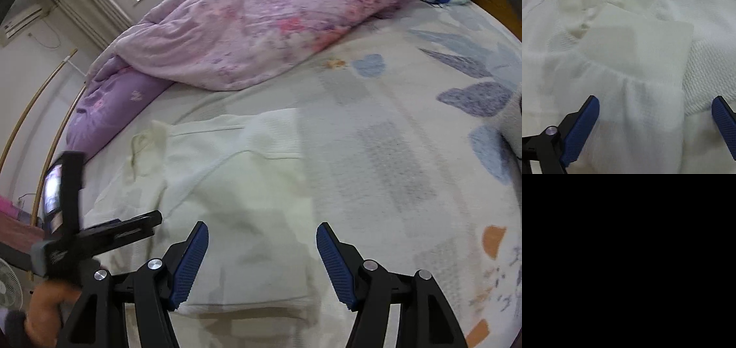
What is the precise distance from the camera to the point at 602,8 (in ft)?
0.564

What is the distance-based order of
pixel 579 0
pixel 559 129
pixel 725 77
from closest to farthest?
pixel 559 129 → pixel 725 77 → pixel 579 0

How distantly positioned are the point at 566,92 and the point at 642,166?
11.1cm

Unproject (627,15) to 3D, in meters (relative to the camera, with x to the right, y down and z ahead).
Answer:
(-0.003, -0.072, 0.157)

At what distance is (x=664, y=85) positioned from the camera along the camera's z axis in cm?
13.1

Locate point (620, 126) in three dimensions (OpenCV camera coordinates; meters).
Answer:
(-0.008, 0.035, 0.142)

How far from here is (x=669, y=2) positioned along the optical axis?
0.151 m

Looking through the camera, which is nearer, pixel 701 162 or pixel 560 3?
pixel 701 162

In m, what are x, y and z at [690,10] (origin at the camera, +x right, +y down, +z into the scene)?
(0.062, -0.077, 0.145)

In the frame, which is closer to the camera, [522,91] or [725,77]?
[725,77]

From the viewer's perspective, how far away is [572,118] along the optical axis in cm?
9.7

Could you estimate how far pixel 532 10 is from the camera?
8.39 inches

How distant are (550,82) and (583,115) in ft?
0.367

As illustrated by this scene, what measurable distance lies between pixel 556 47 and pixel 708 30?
7.10 inches

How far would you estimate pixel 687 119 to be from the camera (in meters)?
0.133

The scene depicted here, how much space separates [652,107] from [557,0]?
19.5cm

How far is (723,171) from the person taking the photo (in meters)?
0.129

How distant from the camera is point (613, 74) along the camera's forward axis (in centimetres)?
14.9

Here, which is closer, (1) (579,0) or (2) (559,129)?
(2) (559,129)

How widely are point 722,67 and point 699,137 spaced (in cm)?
6.7

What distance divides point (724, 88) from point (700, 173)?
0.290ft

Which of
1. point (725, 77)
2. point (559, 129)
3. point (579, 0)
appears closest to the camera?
point (559, 129)

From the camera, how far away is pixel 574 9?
186 millimetres
